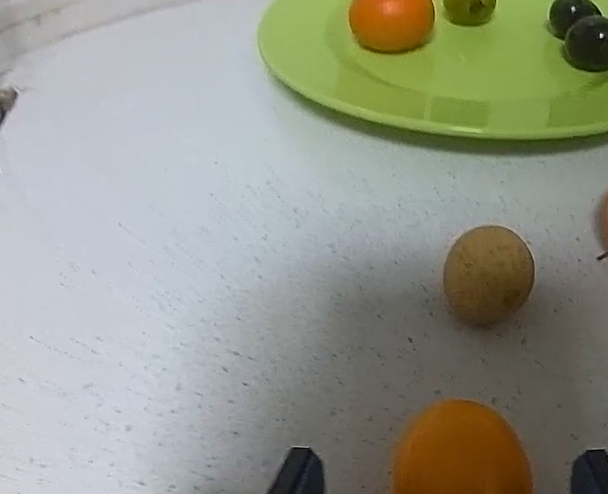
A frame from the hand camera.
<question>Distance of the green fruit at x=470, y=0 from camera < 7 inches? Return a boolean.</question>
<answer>False</answer>
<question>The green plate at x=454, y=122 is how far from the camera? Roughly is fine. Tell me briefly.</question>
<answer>Estimated at 8 inches.</answer>
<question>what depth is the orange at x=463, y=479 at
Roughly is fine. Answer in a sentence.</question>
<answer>I'd estimate 4 inches.</answer>
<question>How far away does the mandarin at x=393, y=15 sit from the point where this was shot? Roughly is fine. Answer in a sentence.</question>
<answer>Its depth is about 10 inches.</answer>
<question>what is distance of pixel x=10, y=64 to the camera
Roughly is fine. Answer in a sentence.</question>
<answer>I'd estimate 14 inches.</answer>
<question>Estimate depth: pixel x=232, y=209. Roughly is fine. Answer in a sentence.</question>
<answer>I'd say 8 inches.</answer>
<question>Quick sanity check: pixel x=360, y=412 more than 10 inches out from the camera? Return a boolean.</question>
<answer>False</answer>
